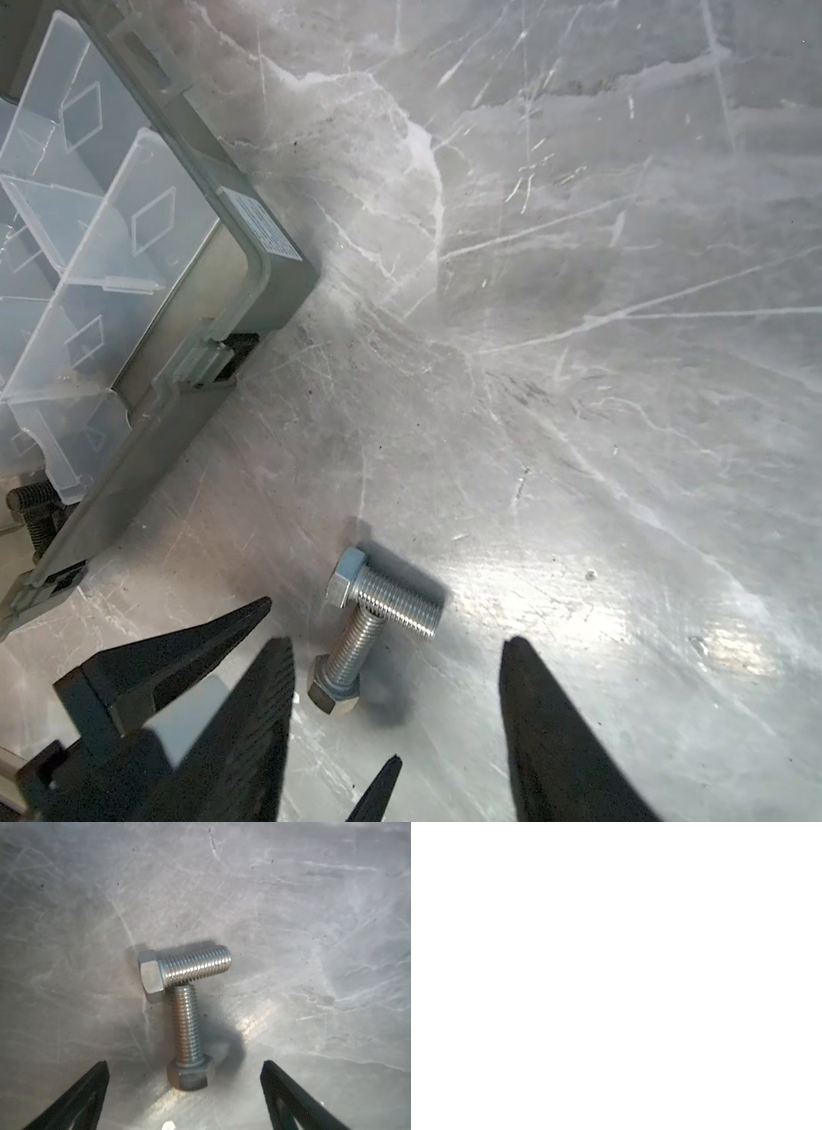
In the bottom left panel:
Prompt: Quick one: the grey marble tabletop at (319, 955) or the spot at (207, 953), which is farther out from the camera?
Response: the grey marble tabletop at (319, 955)

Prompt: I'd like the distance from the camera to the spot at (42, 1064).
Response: about 3.6 in

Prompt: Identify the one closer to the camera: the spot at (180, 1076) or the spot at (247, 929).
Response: the spot at (180, 1076)

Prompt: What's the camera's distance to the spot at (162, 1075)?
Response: about 4.2 in

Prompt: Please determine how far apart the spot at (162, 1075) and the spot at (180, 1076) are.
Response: about 1.1 in

